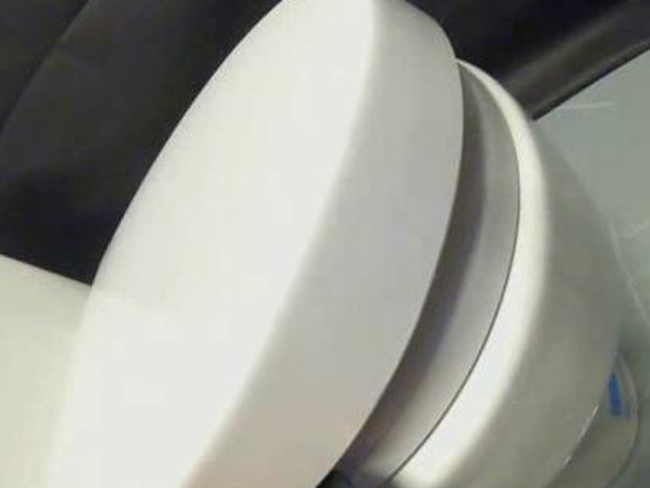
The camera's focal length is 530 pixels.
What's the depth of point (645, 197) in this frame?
Approximately 514 mm
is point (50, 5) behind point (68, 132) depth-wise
No
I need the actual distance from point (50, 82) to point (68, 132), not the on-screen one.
Approximately 93 mm
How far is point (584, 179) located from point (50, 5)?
Approximately 702 mm
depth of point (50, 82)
Approximately 618 mm
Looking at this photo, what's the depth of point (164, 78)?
Approximately 647 mm
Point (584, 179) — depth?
Approximately 582 mm
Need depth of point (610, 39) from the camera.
Approximately 617 mm
